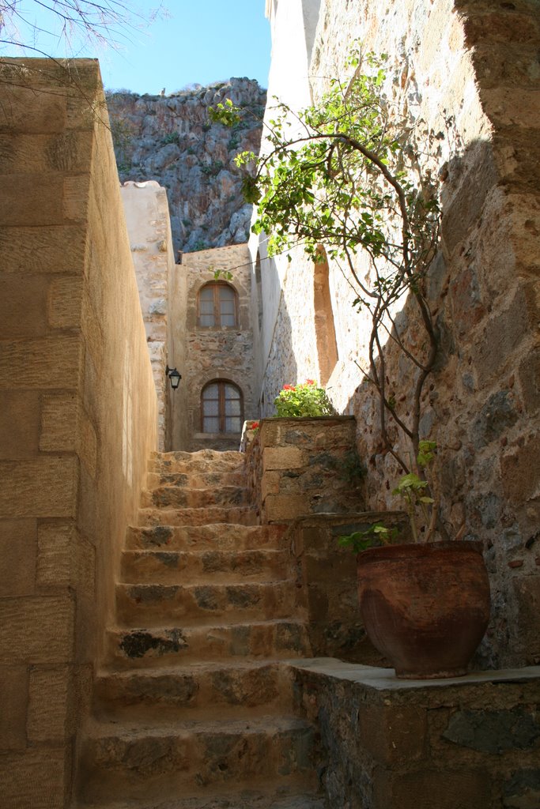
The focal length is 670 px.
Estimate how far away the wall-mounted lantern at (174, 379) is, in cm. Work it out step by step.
Edges: (167, 365), (176, 389)
Real size ≈ 36.8 cm
Size in the image = √((176 - 167)² + (389 - 365)²) = 26 px
Depth = focal length × real size / size in the image = 670 × 36.8 / 26 = 948.3 cm
